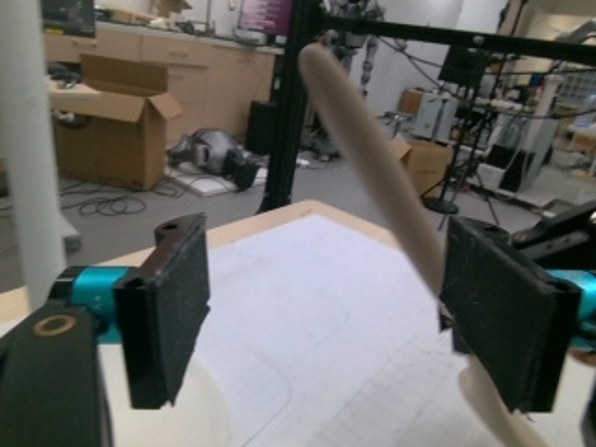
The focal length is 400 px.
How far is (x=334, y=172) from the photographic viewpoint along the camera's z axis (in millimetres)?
3149

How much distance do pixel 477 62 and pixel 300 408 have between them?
11.689 feet

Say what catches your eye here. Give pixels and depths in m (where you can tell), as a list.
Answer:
- pole (23, 140): 0.166 m
- handle (369, 162)

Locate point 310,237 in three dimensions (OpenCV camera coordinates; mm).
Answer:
(18, 21, 613)

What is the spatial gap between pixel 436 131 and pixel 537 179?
1.101 metres

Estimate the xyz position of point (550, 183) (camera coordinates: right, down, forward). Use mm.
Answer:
(2383, -379, 3864)

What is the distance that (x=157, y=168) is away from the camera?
2.208m

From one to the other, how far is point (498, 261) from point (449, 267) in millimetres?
24

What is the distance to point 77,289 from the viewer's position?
0.243ft

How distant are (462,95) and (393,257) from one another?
3379 mm

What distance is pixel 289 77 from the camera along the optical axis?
135.3 centimetres

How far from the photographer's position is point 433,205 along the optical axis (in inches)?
113.62

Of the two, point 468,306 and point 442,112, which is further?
point 442,112

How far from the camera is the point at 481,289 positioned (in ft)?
0.289

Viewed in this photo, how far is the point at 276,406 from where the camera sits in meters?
0.318

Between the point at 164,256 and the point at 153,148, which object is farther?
the point at 153,148

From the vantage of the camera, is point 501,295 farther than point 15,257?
No

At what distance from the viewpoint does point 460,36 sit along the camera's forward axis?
3.464 feet
